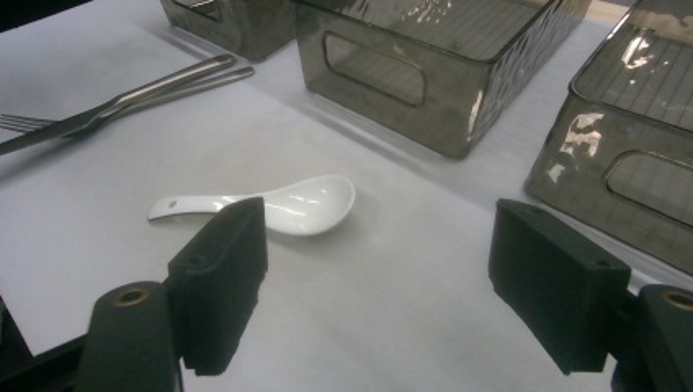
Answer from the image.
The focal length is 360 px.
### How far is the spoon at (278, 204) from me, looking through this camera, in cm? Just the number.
21.6

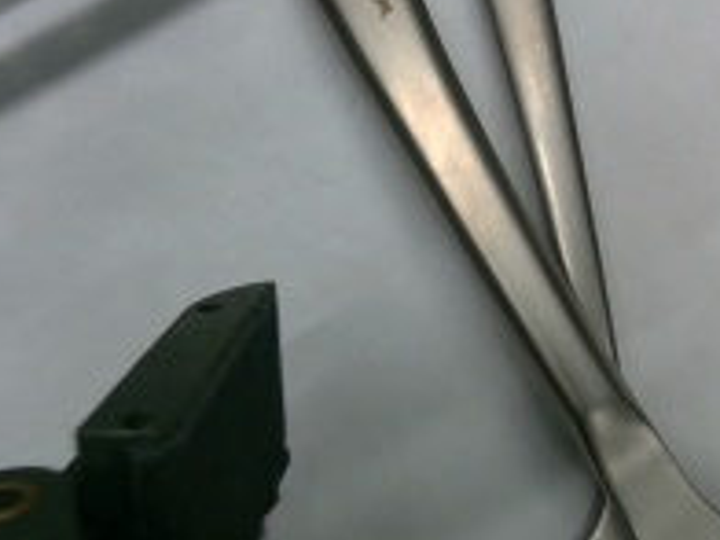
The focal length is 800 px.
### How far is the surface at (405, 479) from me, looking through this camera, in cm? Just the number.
12.3

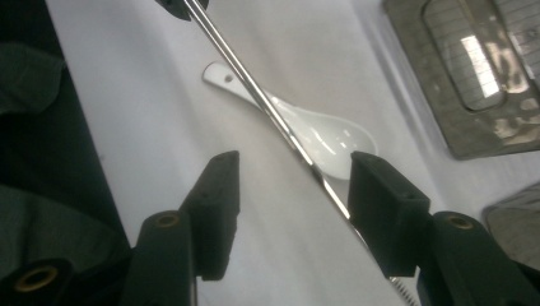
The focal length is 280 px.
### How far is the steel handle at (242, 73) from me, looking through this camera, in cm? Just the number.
20.4

